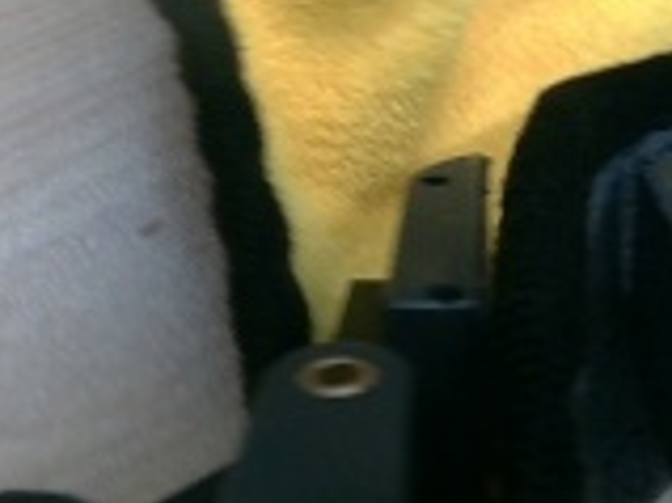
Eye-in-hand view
Point (x=259, y=183) is at a depth of 103 millimetres.
The camera sees point (x=412, y=162) at a depth of 110 millimetres.
Point (x=538, y=23) and point (x=204, y=116) sit about 48 millimetres from each other.
Of point (x=454, y=31) and point (x=513, y=297), nearest the camera position is point (x=513, y=297).
From point (x=454, y=31) to point (x=513, y=297) it is 41 millimetres.
Going straight from point (x=259, y=183) to point (x=327, y=259) covers 11 millimetres.
The depth at point (x=327, y=259) is 101 millimetres.
